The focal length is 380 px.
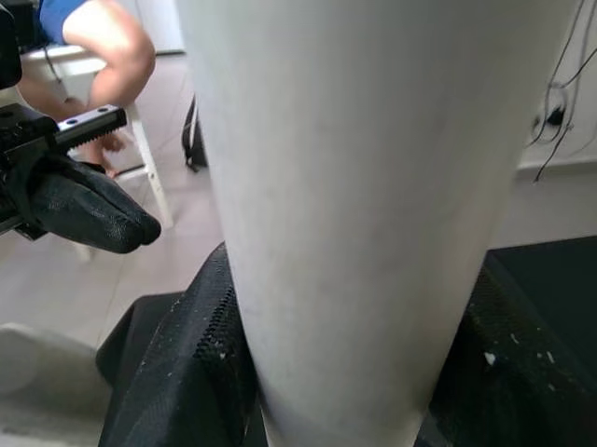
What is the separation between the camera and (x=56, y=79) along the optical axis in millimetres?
865

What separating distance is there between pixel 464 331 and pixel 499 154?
0.031 metres

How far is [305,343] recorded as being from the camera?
5.3cm

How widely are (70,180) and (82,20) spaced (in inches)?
33.63

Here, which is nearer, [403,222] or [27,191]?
[403,222]

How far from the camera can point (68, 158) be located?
18.1 cm

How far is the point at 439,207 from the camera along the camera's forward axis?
0.048 metres

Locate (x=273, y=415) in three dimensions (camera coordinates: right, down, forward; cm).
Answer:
(-0.5, 3.6, 6.8)

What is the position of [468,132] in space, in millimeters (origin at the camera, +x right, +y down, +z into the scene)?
(19, -10, 43)

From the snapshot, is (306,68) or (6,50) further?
(6,50)

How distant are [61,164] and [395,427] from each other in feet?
0.590

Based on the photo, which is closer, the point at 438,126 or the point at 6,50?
the point at 438,126

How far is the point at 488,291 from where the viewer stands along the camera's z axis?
0.062m

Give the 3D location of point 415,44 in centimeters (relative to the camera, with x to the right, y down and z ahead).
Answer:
(1.1, -1.7, 3.7)

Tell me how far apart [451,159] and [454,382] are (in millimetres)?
40

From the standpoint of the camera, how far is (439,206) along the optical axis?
0.158 feet

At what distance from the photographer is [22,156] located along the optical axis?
6.66 inches

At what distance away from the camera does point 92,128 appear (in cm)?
21.2

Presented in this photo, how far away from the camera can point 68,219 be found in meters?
0.159

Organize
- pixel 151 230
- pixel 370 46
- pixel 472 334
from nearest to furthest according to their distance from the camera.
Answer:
pixel 370 46
pixel 472 334
pixel 151 230

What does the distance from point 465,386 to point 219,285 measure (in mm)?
44

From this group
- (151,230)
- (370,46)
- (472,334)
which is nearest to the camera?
(370,46)

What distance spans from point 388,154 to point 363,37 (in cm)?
1.3
